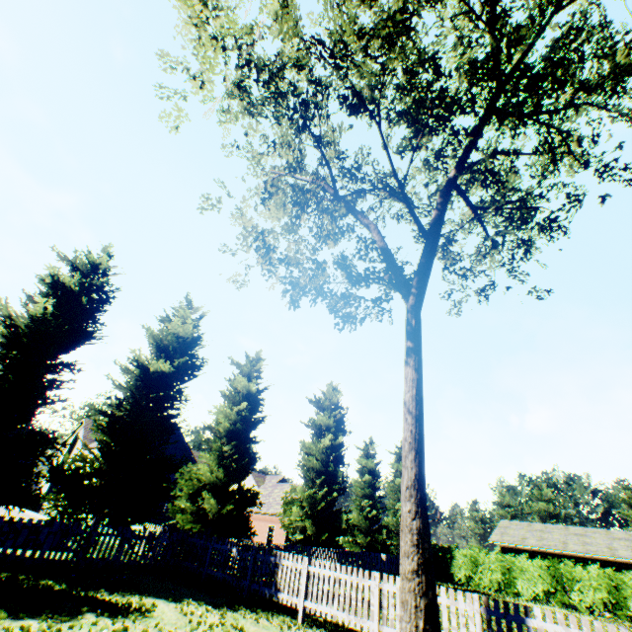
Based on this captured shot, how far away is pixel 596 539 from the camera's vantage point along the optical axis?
1054 inches

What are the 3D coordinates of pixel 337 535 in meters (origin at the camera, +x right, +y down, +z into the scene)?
(1.55, 15.99, 23.00)

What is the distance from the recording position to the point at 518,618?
6.44 meters

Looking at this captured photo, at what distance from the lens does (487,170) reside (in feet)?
41.0

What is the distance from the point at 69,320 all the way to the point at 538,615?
18.1 meters

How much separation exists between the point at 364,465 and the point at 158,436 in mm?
22160

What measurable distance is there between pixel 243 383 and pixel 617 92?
74.5 feet

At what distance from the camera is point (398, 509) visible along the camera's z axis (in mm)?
34312

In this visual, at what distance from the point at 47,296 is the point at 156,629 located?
42.6 feet

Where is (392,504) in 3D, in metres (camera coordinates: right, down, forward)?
(8.34, 20.50, 34.44)

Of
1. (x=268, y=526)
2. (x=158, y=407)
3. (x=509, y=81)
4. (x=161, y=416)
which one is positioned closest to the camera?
(x=509, y=81)

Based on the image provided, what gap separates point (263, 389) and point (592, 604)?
27.8 m

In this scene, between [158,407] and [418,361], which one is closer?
[418,361]

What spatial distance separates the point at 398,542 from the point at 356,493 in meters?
7.38

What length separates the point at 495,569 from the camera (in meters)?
25.8

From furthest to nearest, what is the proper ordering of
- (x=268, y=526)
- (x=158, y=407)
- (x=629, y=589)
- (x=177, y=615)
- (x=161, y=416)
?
(x=268, y=526) → (x=629, y=589) → (x=158, y=407) → (x=161, y=416) → (x=177, y=615)

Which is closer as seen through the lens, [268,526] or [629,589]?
[629,589]

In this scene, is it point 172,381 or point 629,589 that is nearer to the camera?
point 172,381

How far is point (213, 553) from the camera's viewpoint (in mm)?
12305

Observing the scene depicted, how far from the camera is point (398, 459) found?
123 ft

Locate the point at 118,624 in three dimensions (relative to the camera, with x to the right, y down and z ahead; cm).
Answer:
(-404, 630, 645)

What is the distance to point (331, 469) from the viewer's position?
2483cm

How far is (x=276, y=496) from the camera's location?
45906 mm
